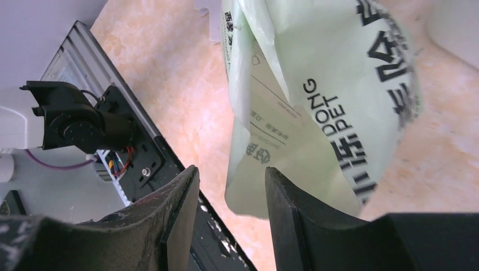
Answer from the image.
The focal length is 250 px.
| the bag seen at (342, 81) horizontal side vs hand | right |
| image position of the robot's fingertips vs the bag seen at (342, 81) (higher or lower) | lower |
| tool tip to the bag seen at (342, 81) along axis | 0.7 centimeters |
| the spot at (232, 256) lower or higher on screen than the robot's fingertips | lower |
